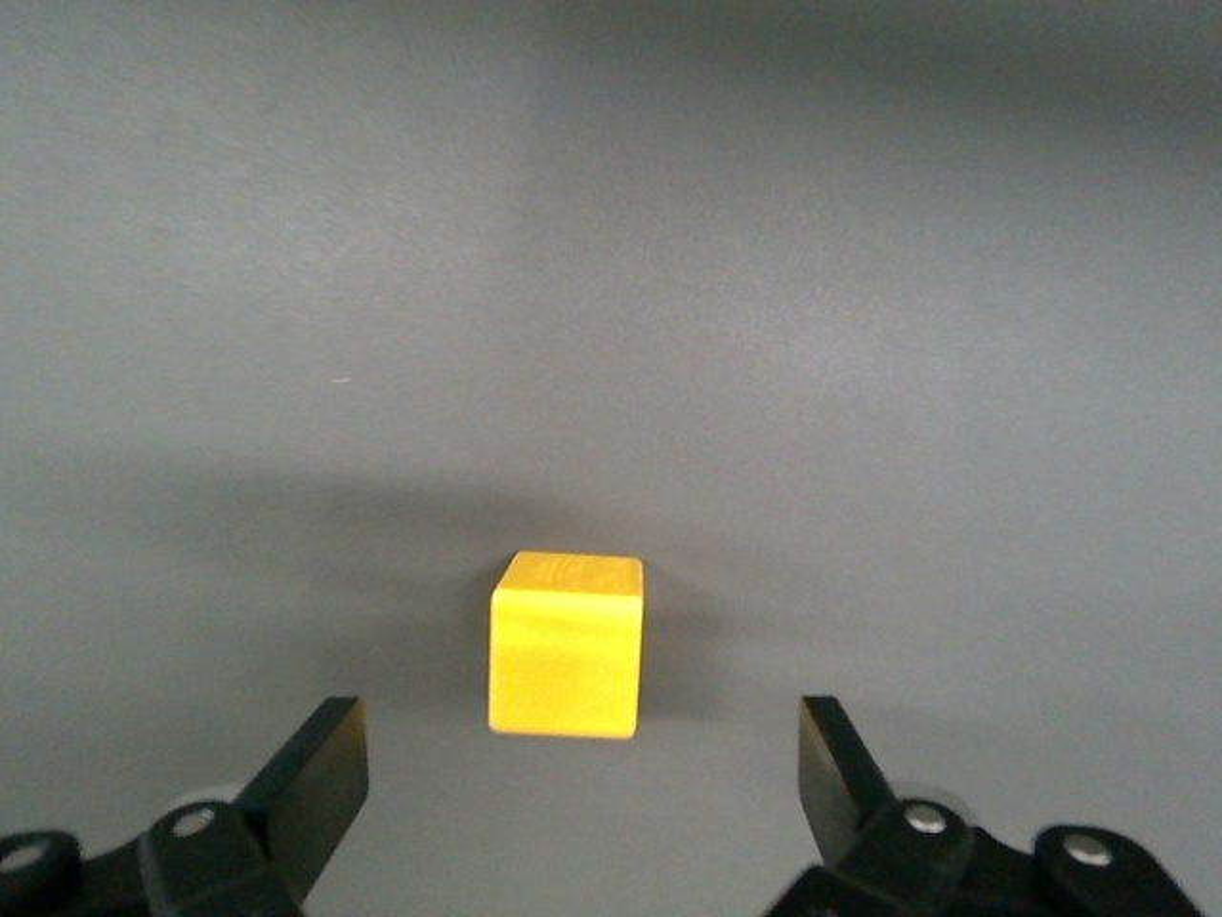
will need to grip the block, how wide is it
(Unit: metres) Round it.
0.05 m

